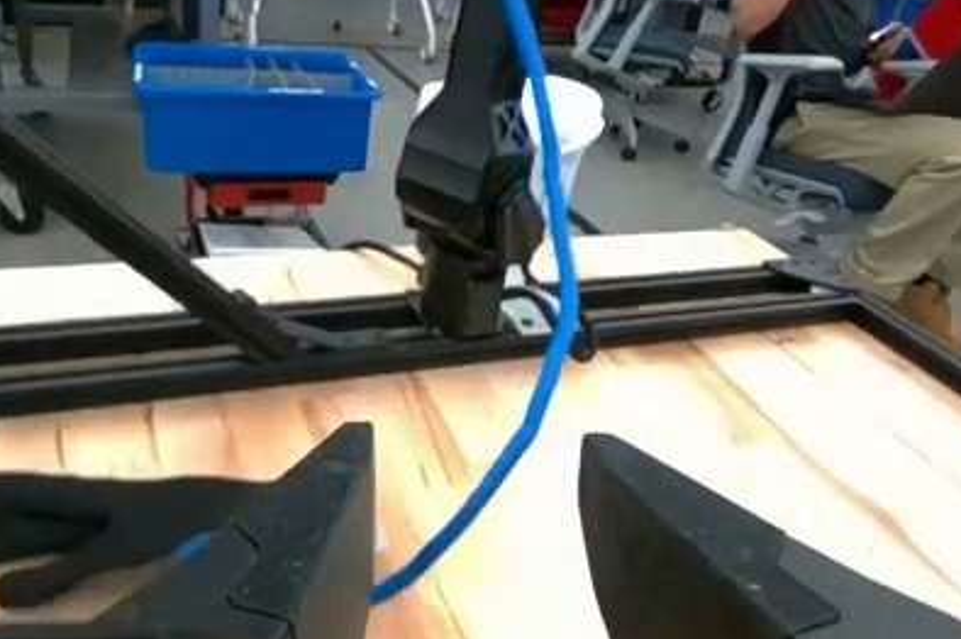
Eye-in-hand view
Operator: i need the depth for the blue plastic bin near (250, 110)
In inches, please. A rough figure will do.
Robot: Looks like 71 inches.
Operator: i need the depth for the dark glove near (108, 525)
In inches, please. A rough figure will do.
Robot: Looks like 14 inches.
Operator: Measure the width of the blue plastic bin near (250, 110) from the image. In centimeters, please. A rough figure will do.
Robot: I'd estimate 52 centimeters.
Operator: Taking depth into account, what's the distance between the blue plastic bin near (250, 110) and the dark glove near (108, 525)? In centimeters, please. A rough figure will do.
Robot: Approximately 156 centimeters.
